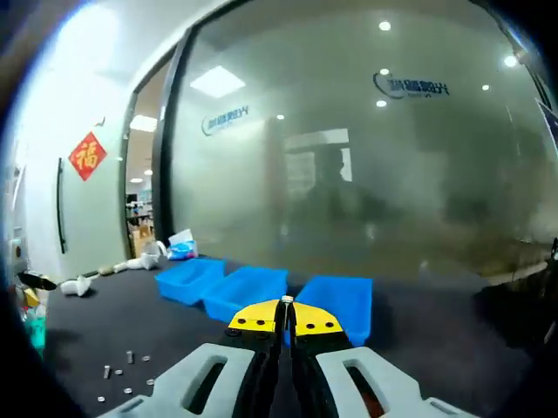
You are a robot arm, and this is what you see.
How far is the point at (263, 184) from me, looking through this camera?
0.554 m

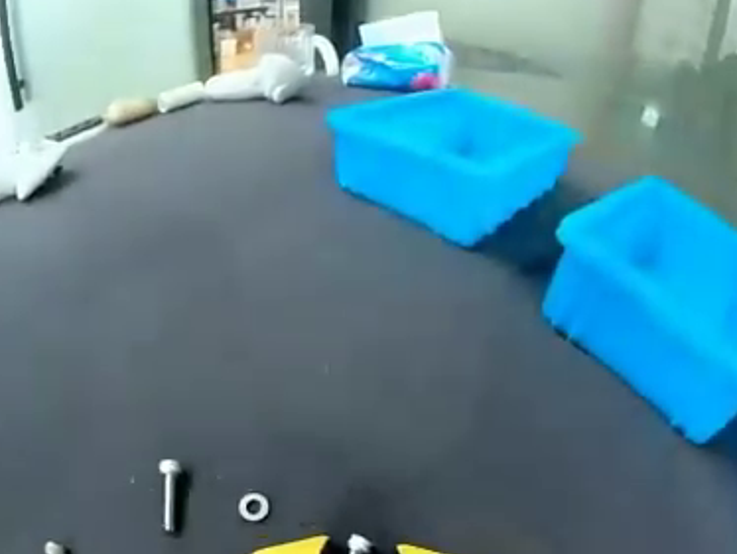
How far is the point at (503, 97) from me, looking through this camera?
0.504 m

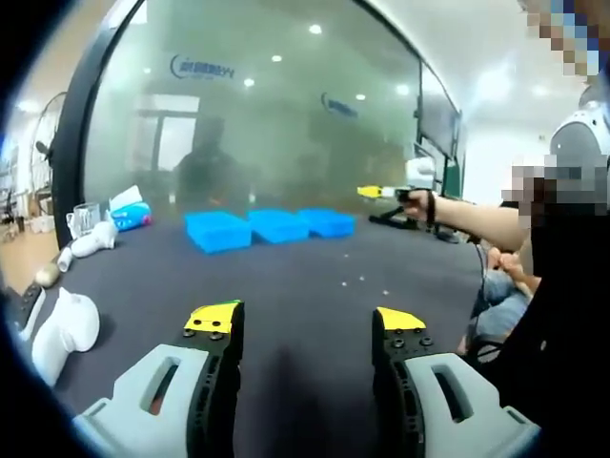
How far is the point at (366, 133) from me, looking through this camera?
0.993 m

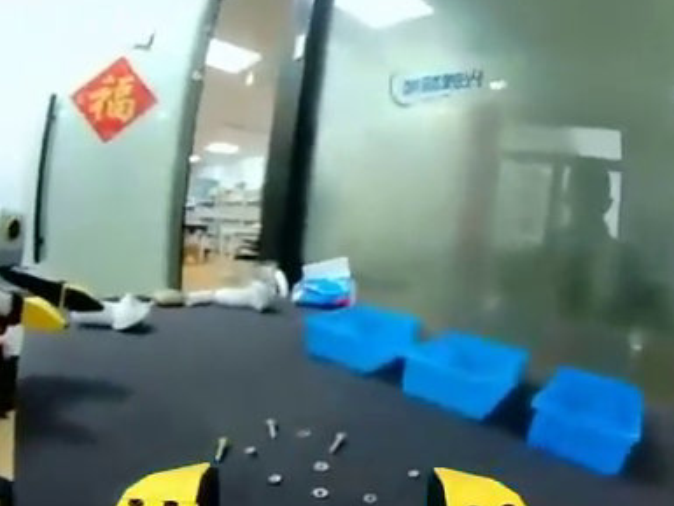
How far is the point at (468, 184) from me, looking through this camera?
0.683 m

